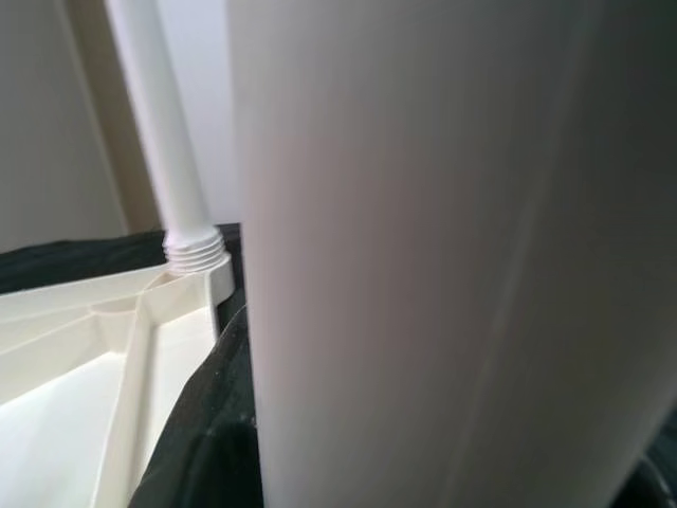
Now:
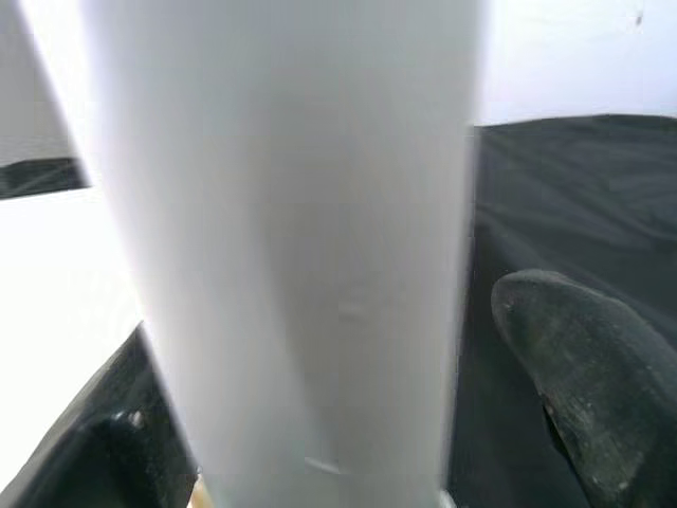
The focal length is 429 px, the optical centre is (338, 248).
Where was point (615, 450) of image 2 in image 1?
out of view
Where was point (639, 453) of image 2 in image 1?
out of view
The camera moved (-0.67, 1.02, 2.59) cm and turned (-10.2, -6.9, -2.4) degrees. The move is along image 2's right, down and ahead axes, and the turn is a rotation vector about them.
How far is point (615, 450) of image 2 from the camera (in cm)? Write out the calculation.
Same point in image 1: out of view, so can't triangulate
Depth ≈ 6.1 cm
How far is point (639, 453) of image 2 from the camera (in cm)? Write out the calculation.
Same point in image 1: out of view, so can't triangulate
Depth ≈ 5.8 cm
